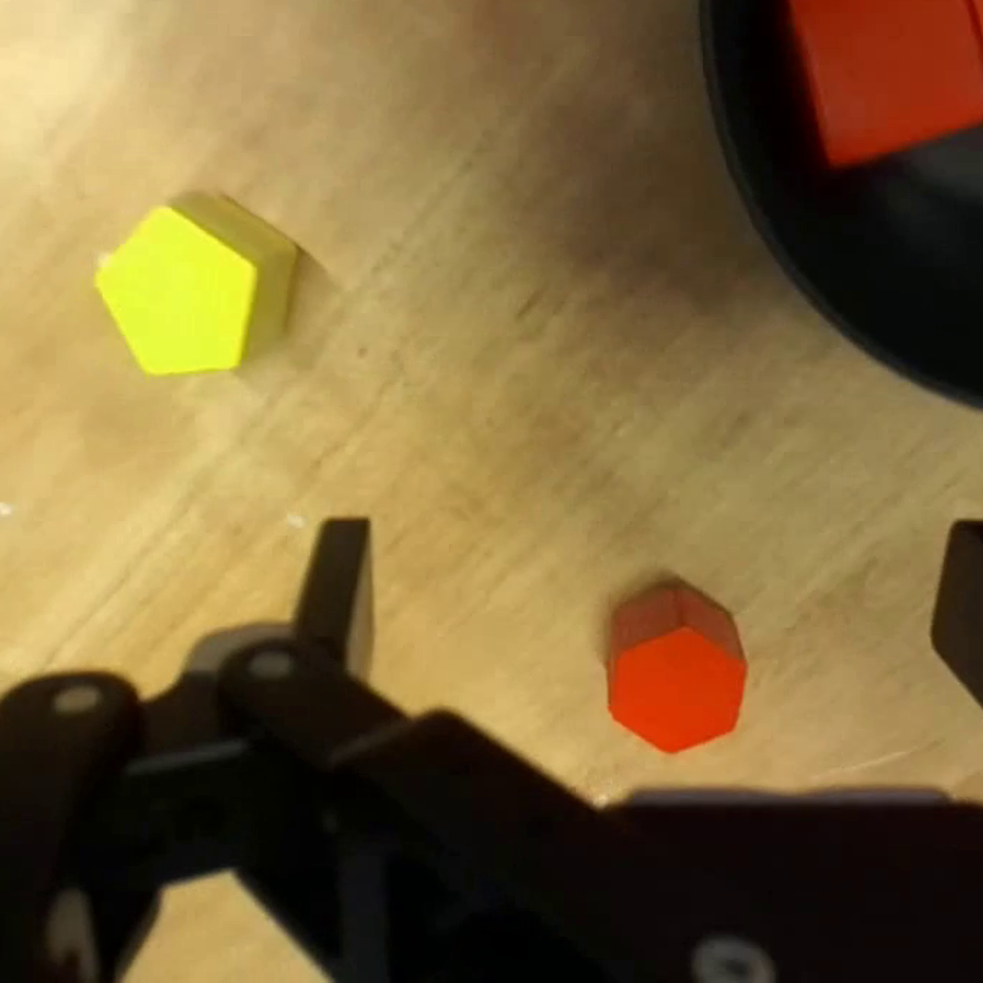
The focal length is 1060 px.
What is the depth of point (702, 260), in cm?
27.7
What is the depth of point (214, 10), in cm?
27.0
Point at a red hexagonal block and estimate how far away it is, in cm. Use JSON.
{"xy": [676, 689], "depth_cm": 28.4}
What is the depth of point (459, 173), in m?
0.276
